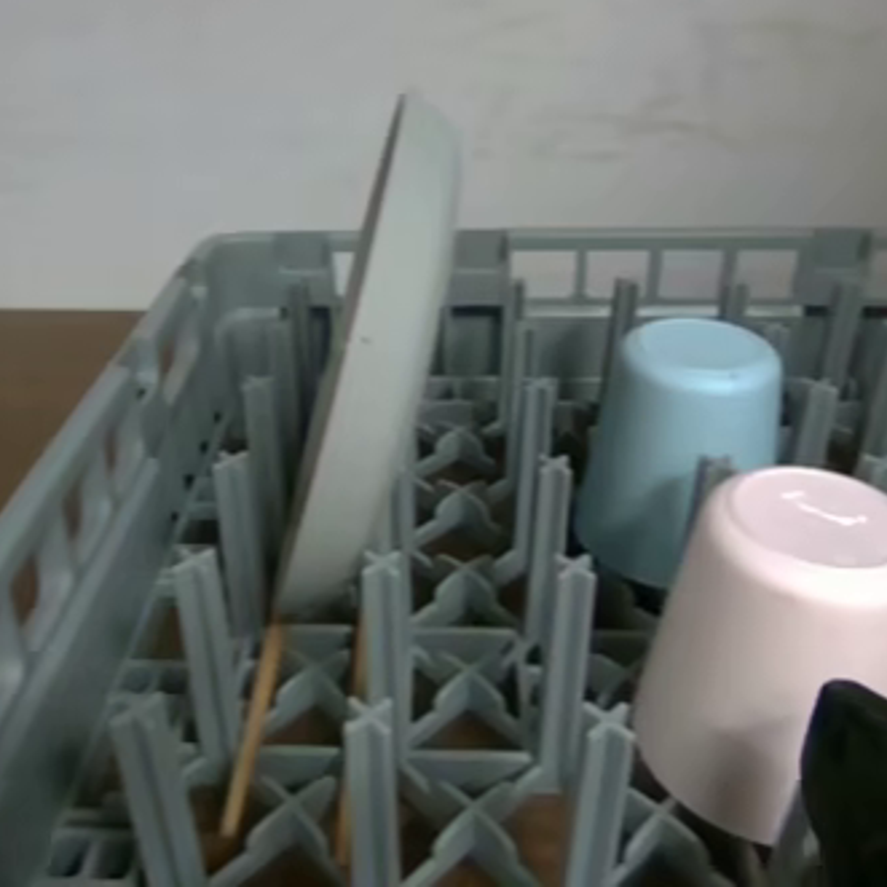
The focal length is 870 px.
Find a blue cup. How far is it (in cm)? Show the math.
Position in the image: (695, 387)
Edge pixels: (649, 586), (715, 323)
Size in pixels = √((715 - 649)² + (586 - 323)²) = 271 px
Real size ≈ 10.1 cm
Distance = focal length · real size / size in pixels = 870 · 10.1 / 271 = 32.4 cm
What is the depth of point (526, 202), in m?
0.588
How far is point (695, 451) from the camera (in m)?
0.302
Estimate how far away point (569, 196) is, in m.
0.584
